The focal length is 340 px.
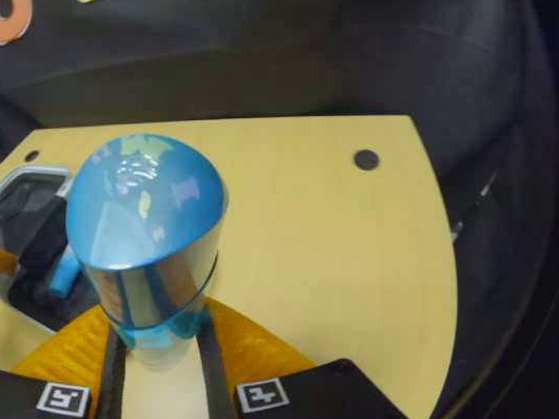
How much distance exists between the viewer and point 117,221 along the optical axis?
62mm

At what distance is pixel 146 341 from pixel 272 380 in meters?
0.04

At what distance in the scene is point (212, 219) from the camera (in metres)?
0.07

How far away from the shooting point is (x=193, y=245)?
68 mm

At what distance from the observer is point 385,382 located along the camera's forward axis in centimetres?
38.3

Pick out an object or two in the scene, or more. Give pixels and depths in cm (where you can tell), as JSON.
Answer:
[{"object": "tube", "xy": [65, 274]}, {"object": "blue bottle", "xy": [147, 238], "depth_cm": 6.3}, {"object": "suitcase", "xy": [16, 204], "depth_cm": 58.0}]

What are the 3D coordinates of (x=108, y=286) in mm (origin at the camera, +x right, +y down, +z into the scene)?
(-37, 21, 68)

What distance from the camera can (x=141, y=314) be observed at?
0.08 meters

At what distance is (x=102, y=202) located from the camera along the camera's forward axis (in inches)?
2.51

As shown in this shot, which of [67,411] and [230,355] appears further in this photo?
[230,355]

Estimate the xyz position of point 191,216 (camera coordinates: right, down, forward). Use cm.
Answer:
(-1.8, 0.2, 6.8)

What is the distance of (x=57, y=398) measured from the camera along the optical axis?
0.200 feet

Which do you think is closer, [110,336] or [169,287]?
[169,287]

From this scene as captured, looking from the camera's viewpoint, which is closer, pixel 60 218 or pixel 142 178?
pixel 142 178

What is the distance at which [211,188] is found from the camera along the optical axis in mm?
75

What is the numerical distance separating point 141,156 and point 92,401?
0.251 feet
